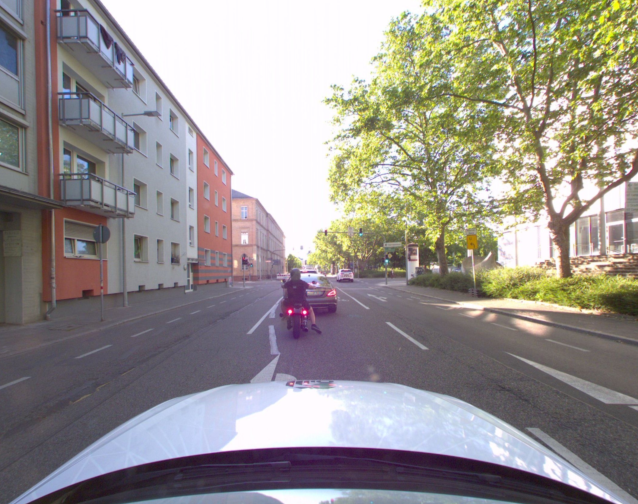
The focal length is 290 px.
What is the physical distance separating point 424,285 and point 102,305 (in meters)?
20.7

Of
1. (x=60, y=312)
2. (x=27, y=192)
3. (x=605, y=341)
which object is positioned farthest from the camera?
(x=60, y=312)

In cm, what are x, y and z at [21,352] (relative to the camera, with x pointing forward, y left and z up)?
(591, 643, -214)

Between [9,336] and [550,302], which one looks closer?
[9,336]

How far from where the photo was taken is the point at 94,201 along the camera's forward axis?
9.97 m

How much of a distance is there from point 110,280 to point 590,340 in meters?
15.8

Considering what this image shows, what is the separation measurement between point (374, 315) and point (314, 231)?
66.7 m

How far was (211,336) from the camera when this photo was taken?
694 cm

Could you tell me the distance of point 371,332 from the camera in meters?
7.15

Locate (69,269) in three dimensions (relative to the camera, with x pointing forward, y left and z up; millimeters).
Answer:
(9957, 8861, -628)

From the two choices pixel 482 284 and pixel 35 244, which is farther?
pixel 482 284

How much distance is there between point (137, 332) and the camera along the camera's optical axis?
7693mm

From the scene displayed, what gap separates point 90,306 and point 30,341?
4746 millimetres

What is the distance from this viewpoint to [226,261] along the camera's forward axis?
29490mm

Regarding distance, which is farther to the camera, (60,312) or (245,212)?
(245,212)

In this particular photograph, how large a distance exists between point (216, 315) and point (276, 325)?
3.55 m

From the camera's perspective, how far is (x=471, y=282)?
15843 mm

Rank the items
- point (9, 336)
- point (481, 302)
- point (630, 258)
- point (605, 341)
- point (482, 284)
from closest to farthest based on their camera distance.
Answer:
1. point (605, 341)
2. point (9, 336)
3. point (481, 302)
4. point (482, 284)
5. point (630, 258)

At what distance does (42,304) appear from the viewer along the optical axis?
896 cm

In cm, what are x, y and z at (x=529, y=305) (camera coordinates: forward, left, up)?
(1109, -776, -198)

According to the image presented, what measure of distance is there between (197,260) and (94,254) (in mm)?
9157

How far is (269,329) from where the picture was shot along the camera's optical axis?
769cm

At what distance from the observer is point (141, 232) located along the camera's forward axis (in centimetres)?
1449
